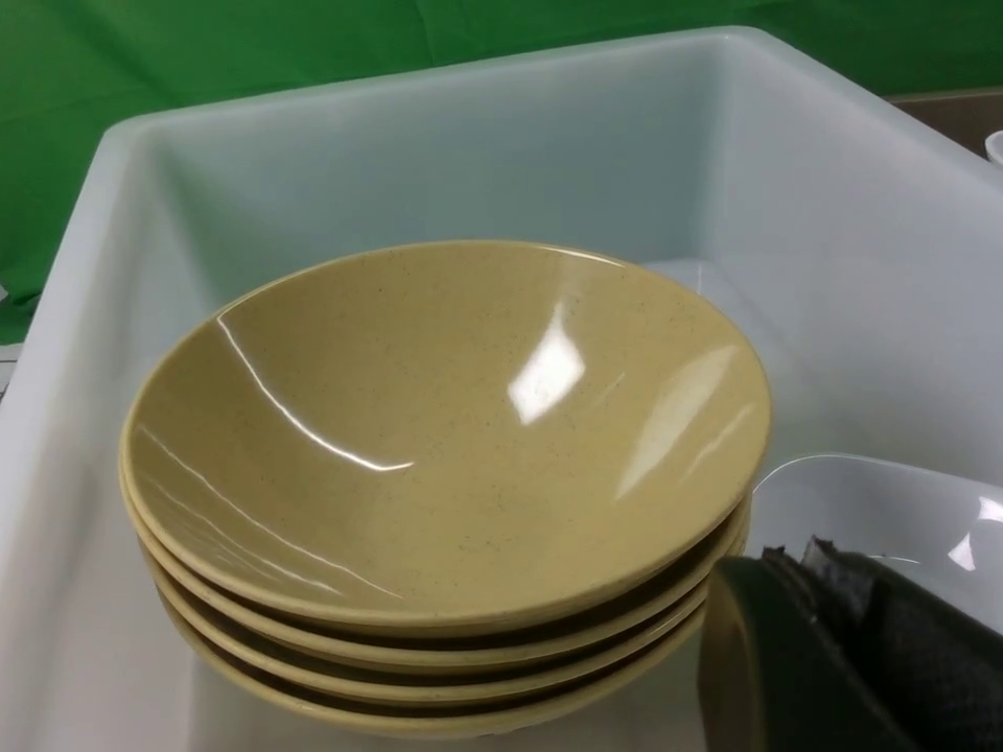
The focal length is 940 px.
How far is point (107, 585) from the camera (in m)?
0.325
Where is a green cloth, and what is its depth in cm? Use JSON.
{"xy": [48, 69], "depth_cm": 60.2}
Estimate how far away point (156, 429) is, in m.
0.343
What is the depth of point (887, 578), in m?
0.106
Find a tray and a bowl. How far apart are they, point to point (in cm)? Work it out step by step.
Tray: at (684, 153), depth ≈ 61.8 cm
Bowl: at (443, 437), depth ≈ 41.9 cm
Offset in the image plane ≈ 23.7 cm
Depth offset = 61.8 - 41.9 = 19.9 cm
Straight-line distance = √(offset in the image plane² + depth offset²) = √(23.7² + 19.9²) = 30.9 cm
